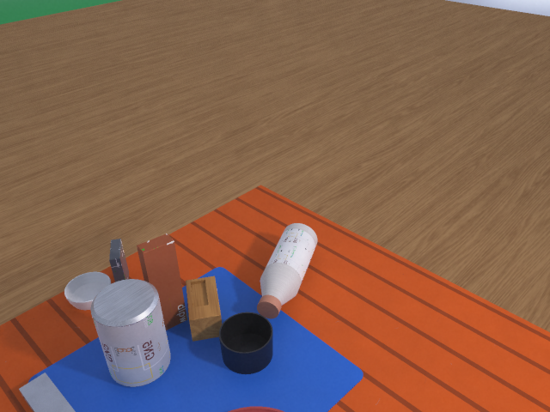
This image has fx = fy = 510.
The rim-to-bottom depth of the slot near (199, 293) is 0.2 inches.
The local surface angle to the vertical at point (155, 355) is 0 degrees.
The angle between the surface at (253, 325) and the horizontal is 89 degrees.
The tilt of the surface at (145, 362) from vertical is 0 degrees.
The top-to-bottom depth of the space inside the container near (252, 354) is 1.4 inches.
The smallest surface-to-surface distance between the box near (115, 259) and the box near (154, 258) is 3.2 inches.
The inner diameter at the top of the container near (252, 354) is 2.4 inches.
